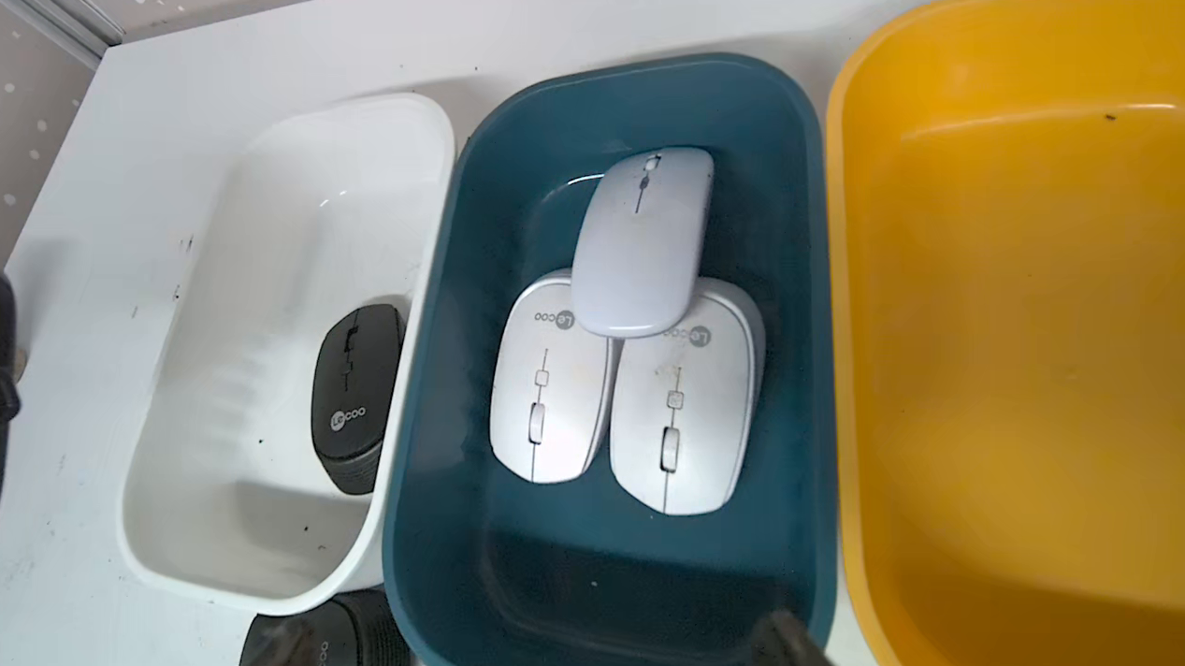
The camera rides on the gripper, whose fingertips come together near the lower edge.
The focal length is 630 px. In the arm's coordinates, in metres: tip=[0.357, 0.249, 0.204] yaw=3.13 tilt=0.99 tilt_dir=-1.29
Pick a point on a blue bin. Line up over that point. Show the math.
Blue bin: pixel (582, 606)
Going straight down, the gripper lands at: (726, 642)
Error right in the image ≈ -0.059 m
Error up in the image ≈ 0.011 m
Image right, in the arm's axes = (cos(yaw), sin(yaw)) = (cos(3.13), sin(3.13)) = (-1.000, 0.012)
Image up, in the arm's axes = (-sin(yaw), cos(yaw)) = (-0.012, -1.000)
Move = error right * image right + error up * image up = -0.059 * (-1.000, 0.012) + 0.011 * (-0.012, -1.000) = (0.059, -0.012) m
Target = tip + move = (0.357, 0.249) + (0.059, -0.012) = (0.416, 0.237) m
Distance to move = sqrt(0.059^2 + (-0.012)^2) = 0.060 m
Already lined up (within 0.02 m)? 0.060 >= 0.02, so no
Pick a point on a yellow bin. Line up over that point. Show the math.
Yellow bin: pixel (1136, 153)
Going straight down, the gripper lands at: (726, 642)
Error right in the image ≈ 0.184 m
Error up in the image ≈ 0.168 m
Image right, in the arm's axes = (cos(yaw), sin(yaw)) = (cos(3.13), sin(3.13)) = (-1.000, 0.012)
Image up, in the arm's axes = (-sin(yaw), cos(yaw)) = (-0.012, -1.000)
Move = error right * image right + error up * image up = 0.184 * (-1.000, 0.012) + 0.168 * (-0.012, -1.000) = (-0.186, -0.166) m
Target = tip + move = (0.357, 0.249) + (-0.186, -0.166) = (0.171, 0.083) m
Distance to move = sqrt((-0.186)^2 + (-0.166)^2) = 0.249 m
Already lined up (within 0.02 m)? 0.249 >= 0.02, so no
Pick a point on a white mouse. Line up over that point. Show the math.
White mouse: pixel (687, 380)
Going straight down, the gripper lands at: (726, 642)
Error right in the image ≈ 0.000 m
Error up in the image ≈ 0.090 m
Image right, in the arm's axes = (cos(yaw), sin(yaw)) = (cos(3.13), sin(3.13)) = (-1.000, 0.012)
Image up, in the arm's axes = (-sin(yaw), cos(yaw)) = (-0.012, -1.000)
Move = error right * image right + error up * image up = 0.000 * (-1.000, 0.012) + 0.090 * (-0.012, -1.000) = (-0.001, -0.090) m
Target = tip + move = (0.357, 0.249) + (-0.001, -0.090) = (0.356, 0.159) m
Distance to move = sqrt((-0.001)^2 + (-0.090)^2) = 0.090 m
Already lined up (within 0.02 m)? 0.090 >= 0.02, so no
